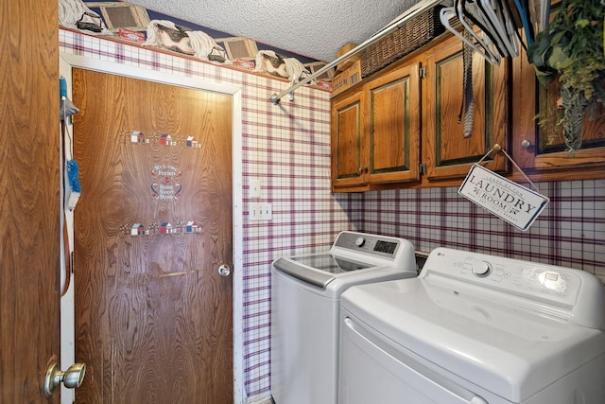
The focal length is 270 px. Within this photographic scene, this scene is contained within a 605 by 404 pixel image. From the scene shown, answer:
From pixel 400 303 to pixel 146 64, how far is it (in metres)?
1.75

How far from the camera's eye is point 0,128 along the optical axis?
0.47 m

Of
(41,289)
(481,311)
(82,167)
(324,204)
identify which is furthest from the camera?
(324,204)

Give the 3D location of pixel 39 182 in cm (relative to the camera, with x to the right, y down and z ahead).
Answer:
(-58, -4, 59)

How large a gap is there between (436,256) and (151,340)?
1.59 m

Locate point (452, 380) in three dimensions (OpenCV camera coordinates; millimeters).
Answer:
(385, 459, 684)

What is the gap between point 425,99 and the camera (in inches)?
52.3

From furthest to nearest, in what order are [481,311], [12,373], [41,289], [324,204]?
[324,204]
[481,311]
[41,289]
[12,373]

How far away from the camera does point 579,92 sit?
740 millimetres

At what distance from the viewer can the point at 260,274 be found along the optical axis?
1.82m

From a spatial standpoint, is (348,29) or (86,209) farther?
(348,29)

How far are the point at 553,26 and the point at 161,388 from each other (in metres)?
2.29

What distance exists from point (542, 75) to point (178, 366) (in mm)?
2137

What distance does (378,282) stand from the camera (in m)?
1.31

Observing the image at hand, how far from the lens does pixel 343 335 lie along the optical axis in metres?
1.11

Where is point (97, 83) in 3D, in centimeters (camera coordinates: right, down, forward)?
(-106, -61, 138)

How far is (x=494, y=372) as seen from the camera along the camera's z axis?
60cm

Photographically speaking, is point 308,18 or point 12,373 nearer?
point 12,373

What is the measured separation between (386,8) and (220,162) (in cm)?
128

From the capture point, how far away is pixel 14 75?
0.51m

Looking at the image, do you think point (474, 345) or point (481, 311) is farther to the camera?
point (481, 311)

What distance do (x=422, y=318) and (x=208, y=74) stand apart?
5.59ft

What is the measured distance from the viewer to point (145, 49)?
1.49 m
